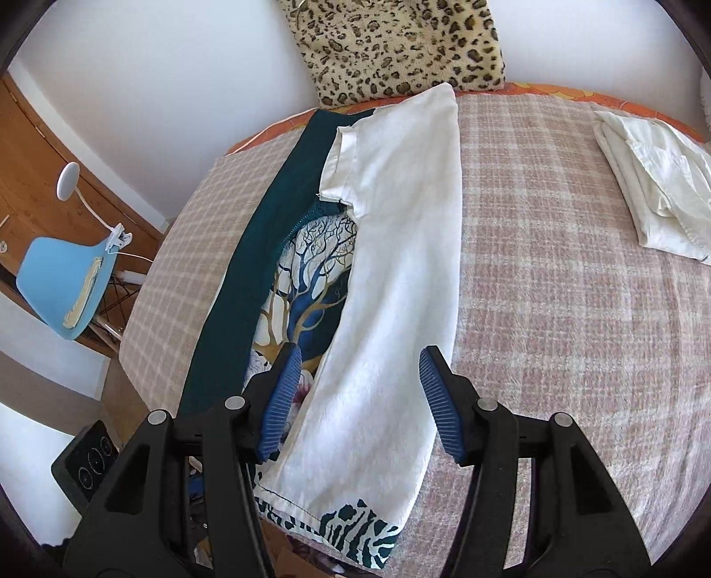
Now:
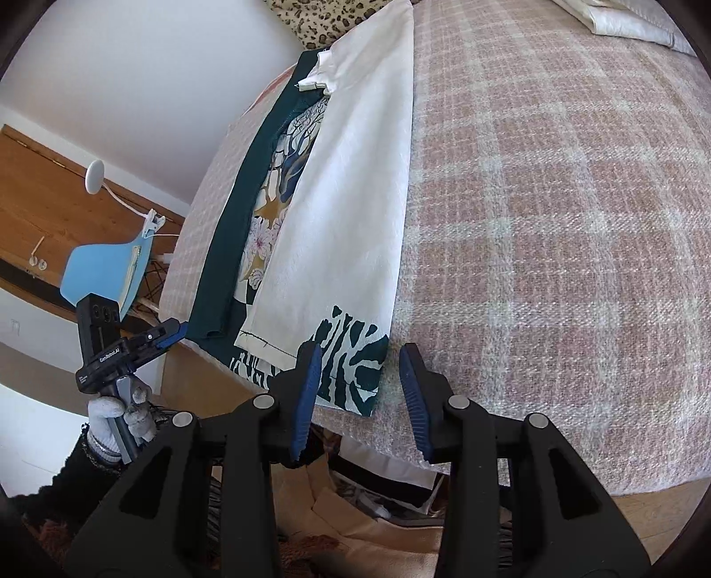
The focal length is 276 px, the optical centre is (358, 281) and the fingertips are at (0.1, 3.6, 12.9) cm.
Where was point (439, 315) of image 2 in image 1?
[441, 520]
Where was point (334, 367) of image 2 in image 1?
[360, 544]
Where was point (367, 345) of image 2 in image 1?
[388, 537]
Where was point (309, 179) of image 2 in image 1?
[339, 367]
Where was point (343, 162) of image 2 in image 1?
[378, 364]
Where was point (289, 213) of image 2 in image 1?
[315, 396]
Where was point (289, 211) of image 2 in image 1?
[316, 394]
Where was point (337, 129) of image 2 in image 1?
[372, 305]
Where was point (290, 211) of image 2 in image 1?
[317, 395]
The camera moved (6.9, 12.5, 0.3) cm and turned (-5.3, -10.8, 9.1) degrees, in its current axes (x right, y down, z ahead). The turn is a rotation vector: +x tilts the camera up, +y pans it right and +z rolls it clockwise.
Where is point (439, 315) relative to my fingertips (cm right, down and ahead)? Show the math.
Match in image 1: (441, 520)
Lens distortion: too large to triangulate
Estimated depth ~ 12.7 cm
Right of the camera ~ 3.9 cm
Down from the camera ~ 1.6 cm
From the fingertips = (right, down, depth) - fingertips = (3.9, 1.6, 12.7) - (0.1, 3.6, 12.9) = (3.8, -2.0, -0.2) cm
Between the fingers? no
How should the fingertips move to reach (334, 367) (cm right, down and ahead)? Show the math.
Match in image 1: (360, 544)
Lens distortion: too large to triangulate
Estimated depth ~ 13.9 cm
Right of the camera ~ -1.3 cm
Down from the camera ~ 4.5 cm
From the fingertips = (right, down, depth) - fingertips = (-1.3, 4.5, 13.9) - (0.1, 3.6, 12.9) = (-1.4, 0.9, 1.0) cm
Between the fingers? maybe
